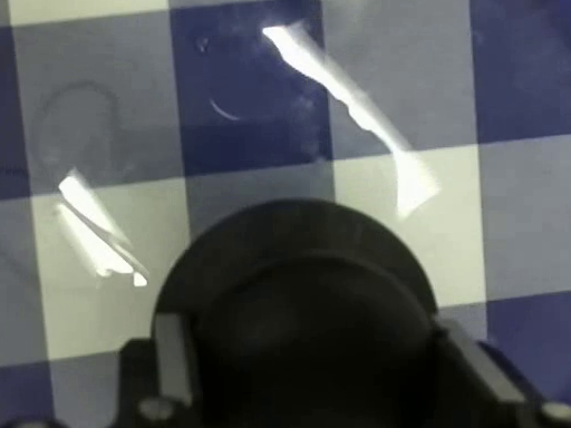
what is distance between the spot at pixel column 317, row 353 and the point at column 226, row 29
(Unit: inches)

4.0

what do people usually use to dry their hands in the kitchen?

a tea towel or paper towel

I need to know which is nearer the camera, the point at column 259, row 241 or the point at column 542, row 239.

point at column 259, row 241

Which is farther from the spot the photo was taken from, the spot at pixel column 317, row 353 or the point at column 226, row 29?

point at column 226, row 29

Judging from the image, how far is the point at column 563, row 217 from the point at column 92, row 412 (inches)?

5.6

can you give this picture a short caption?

dark round object over a checked surface

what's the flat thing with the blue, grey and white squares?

it looks like a shiny checked tablecloth.

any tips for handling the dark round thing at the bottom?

grip it gently from opposite sides and keep it level in case there's something in it.

